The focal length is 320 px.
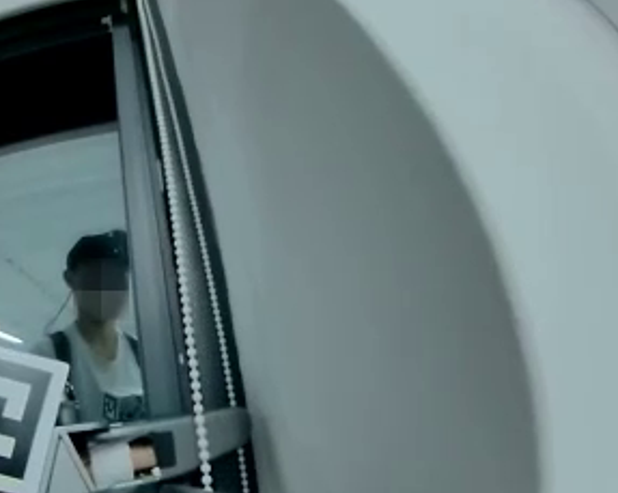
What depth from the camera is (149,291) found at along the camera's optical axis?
0.278 meters

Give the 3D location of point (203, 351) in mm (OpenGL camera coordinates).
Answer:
(-77, -80, -233)

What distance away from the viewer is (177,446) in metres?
0.142

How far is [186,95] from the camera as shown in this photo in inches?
13.66

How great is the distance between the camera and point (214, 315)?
251 mm

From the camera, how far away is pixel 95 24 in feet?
1.484

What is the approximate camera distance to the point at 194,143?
12.75 inches

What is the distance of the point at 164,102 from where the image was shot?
34.6 cm

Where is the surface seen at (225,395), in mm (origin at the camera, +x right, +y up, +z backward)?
(-57, -111, -224)

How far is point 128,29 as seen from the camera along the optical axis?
45.8 centimetres

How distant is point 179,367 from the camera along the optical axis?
258 mm

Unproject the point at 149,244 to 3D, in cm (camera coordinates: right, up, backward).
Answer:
(-15.3, 0.7, -29.8)
